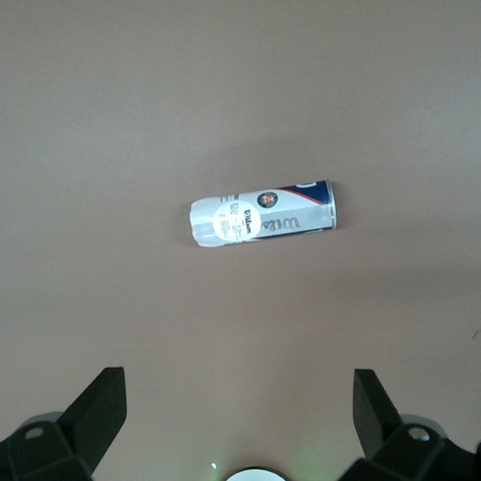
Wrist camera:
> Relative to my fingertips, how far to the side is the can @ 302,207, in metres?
right: 0.064m
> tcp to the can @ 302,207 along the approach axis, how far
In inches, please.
approximately 15.6in
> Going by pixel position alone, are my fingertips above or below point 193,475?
above
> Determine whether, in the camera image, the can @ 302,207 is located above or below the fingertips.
above
